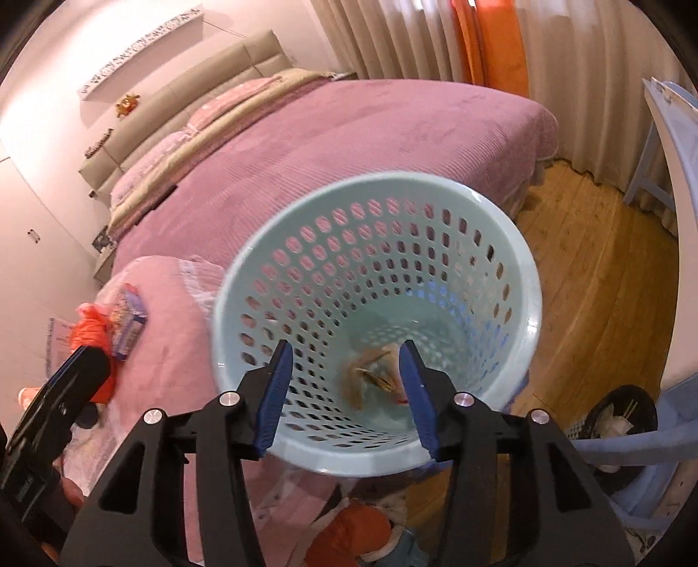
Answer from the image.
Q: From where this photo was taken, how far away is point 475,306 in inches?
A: 10.7
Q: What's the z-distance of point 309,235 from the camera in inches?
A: 11.7
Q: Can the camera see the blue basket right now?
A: Yes.
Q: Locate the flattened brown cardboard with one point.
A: No flattened brown cardboard in this image.
